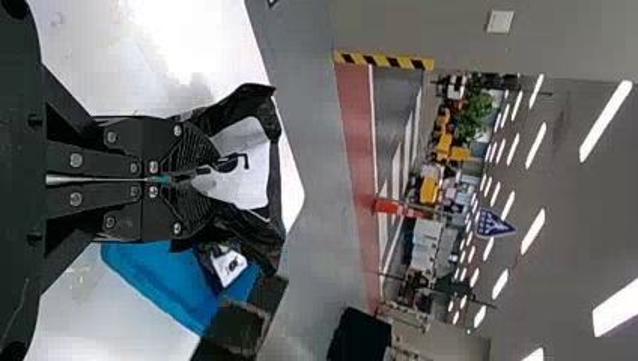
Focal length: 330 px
Operator: I want to know how far the spot at pixel (477, 24) is from the camera.
Robot: 6.7 ft
Operator: What's the distance to the spot at pixel (537, 113) from the camera position?
Robot: 21.6 ft
Operator: In this picture, how far from the camera is the spot at pixel (456, 238)?
Robot: 26.4 ft
Operator: Report the point-to-point distance between the spot at pixel (477, 24) and the spot at pixel (456, 238).
Robot: 22.6 ft
Operator: the spot at pixel (375, 218) or the spot at pixel (497, 260) nearer to camera
Robot: the spot at pixel (375, 218)
Operator: The spot at pixel (571, 309) is how far from the camera?
Robot: 12.5 ft
Operator: How far does the camera sit from the spot at pixel (539, 301)?
Robot: 15.2 ft
Operator: Calculate the distance from the spot at pixel (537, 113) to the spot at pixel (571, 309).
Robot: 14.0 ft
